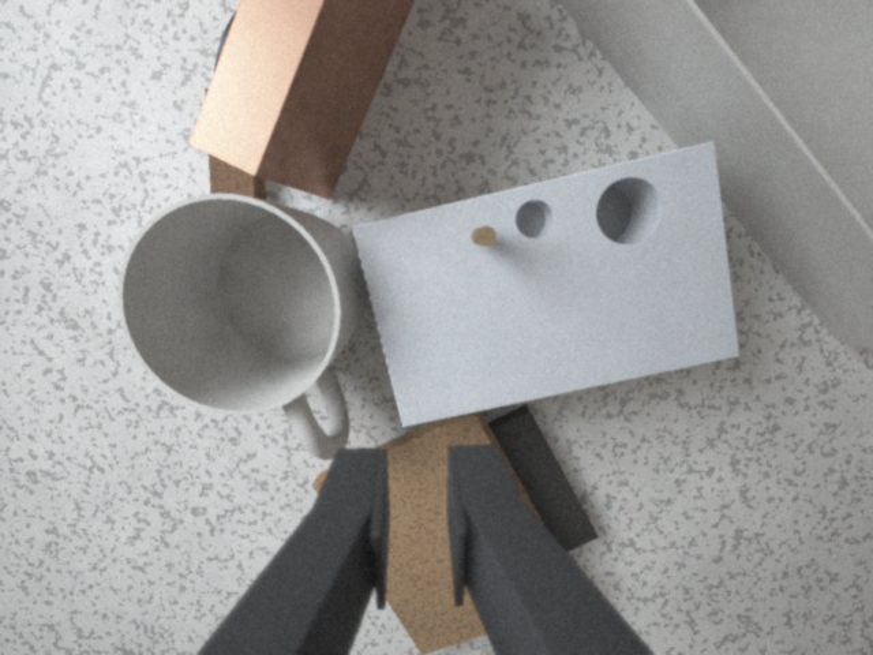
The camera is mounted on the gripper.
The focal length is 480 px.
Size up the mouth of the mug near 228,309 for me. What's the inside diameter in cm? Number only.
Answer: 7.6
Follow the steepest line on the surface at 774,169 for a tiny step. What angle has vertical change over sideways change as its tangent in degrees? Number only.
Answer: 90
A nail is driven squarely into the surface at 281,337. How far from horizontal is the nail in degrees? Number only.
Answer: 90
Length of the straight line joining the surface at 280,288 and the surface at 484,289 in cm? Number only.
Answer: 11.1
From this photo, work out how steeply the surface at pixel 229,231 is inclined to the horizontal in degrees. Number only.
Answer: 86
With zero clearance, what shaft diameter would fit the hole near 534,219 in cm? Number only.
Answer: 1.4
